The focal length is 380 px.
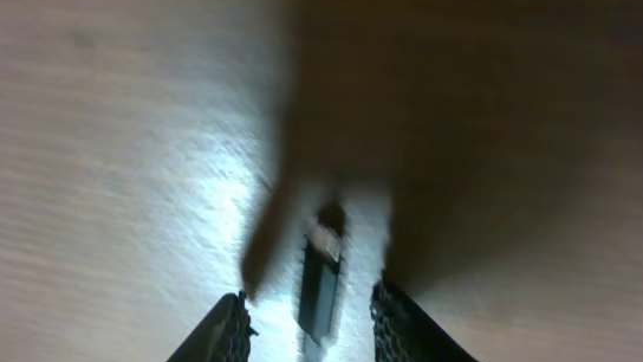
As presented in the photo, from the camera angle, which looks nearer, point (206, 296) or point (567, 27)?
point (567, 27)

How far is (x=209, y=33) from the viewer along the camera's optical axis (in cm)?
7.2

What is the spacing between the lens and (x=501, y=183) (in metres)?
0.081

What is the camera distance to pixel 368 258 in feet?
0.300

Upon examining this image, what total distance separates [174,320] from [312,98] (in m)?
0.075

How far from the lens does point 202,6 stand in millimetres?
70

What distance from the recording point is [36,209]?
9.4 centimetres

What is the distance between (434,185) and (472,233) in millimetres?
15

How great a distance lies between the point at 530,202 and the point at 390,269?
3.3 centimetres

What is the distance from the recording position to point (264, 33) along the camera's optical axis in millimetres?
71

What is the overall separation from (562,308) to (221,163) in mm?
86

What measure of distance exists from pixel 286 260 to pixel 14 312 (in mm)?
90

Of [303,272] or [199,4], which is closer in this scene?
[199,4]

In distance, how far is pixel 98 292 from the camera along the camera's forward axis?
104 millimetres

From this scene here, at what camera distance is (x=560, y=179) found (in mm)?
80

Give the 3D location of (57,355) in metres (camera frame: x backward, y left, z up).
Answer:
(-0.118, 0.086, -0.057)

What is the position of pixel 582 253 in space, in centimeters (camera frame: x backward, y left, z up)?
(-8.6, -5.6, -1.6)

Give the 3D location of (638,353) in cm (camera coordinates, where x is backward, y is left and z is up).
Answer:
(-9.7, -7.6, -4.1)

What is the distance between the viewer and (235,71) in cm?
7.5

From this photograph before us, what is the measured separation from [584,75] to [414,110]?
0.098 ft
